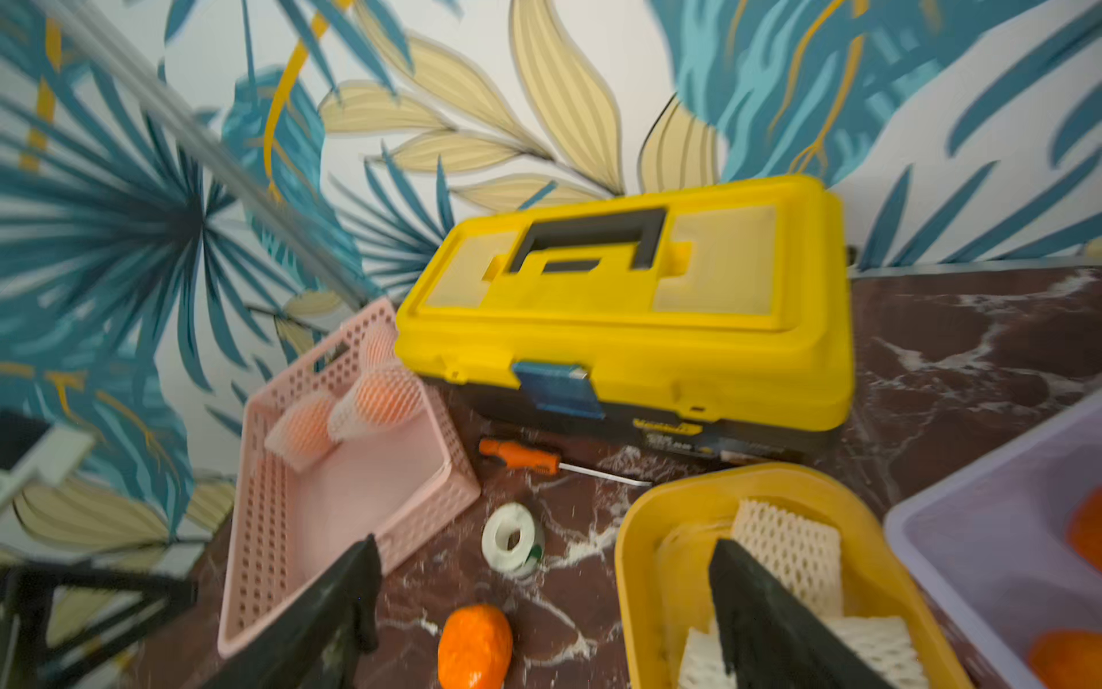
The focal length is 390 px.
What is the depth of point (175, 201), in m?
0.576
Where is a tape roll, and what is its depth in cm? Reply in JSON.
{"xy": [511, 522], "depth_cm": 36.7}
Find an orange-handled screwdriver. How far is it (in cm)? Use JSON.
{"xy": [522, 457], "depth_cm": 40.7}
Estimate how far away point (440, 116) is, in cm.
45.4
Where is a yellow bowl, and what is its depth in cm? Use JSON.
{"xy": [675, 522], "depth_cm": 31.7}
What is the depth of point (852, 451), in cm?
31.7
